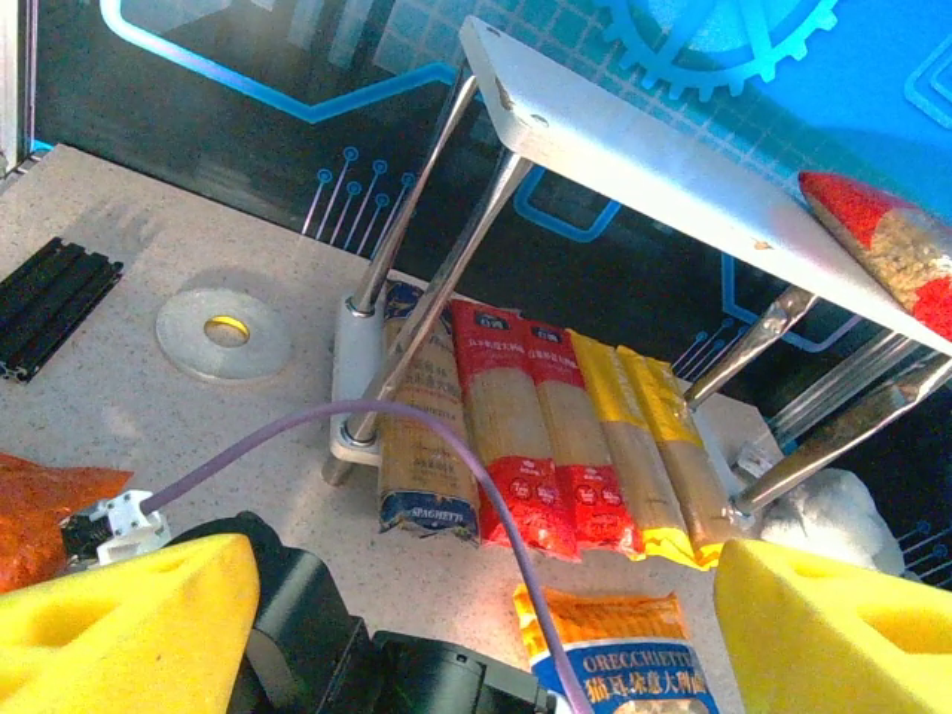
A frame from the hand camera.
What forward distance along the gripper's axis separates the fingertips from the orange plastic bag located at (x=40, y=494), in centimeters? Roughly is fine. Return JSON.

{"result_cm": 18}

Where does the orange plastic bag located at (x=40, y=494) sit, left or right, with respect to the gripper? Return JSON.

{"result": "left"}

